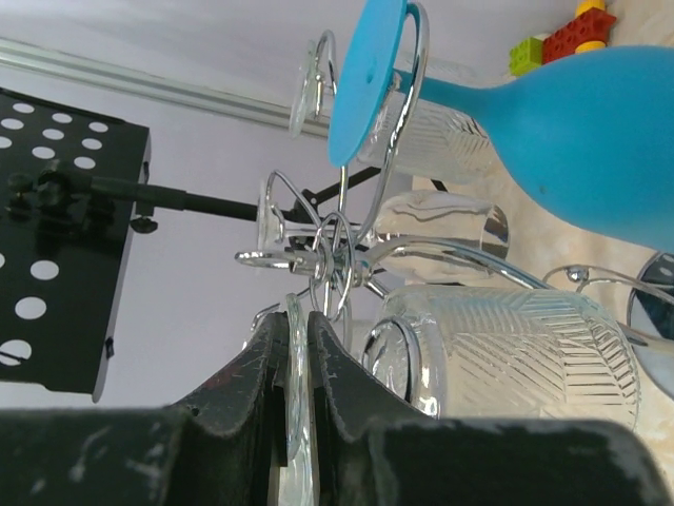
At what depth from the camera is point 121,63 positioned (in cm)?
68.4

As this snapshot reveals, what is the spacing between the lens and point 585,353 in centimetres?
13.9

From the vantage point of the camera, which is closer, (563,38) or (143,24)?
(563,38)

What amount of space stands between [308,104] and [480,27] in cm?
39.7

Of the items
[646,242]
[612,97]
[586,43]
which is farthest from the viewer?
[586,43]

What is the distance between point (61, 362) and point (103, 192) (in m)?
0.17

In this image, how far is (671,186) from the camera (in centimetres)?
17.4

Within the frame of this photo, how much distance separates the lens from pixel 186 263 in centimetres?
72.3

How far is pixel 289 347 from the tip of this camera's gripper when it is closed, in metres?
0.04

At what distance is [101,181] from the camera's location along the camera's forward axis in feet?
1.43

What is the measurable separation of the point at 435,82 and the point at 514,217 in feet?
1.45

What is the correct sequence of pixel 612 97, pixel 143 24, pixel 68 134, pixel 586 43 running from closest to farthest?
1. pixel 612 97
2. pixel 586 43
3. pixel 68 134
4. pixel 143 24

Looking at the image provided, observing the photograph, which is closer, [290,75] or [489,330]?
[489,330]

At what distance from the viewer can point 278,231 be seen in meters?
0.32

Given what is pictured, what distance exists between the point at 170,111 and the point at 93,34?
6.13 inches

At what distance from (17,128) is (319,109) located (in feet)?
1.46

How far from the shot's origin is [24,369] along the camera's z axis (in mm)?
325

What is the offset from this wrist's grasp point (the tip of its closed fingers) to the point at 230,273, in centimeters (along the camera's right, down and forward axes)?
(-16.5, 1.3, 59.9)

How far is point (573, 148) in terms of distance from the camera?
176 mm

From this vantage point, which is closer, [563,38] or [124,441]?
[124,441]

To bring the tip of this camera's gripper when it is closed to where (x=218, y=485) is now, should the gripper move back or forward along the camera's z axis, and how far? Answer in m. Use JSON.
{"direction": "back", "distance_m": 0.108}

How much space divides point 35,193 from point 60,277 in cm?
11.2

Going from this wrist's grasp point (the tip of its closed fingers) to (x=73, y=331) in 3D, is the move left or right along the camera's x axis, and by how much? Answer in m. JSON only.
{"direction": "left", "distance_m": 0.206}

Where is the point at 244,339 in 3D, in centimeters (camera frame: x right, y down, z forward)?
(-15.3, 14.4, 74.5)

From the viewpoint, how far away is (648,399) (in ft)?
1.30

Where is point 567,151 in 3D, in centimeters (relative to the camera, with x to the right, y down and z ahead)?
(8.7, -3.8, 17.7)

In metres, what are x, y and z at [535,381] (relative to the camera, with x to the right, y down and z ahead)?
(0.057, 0.037, 0.133)
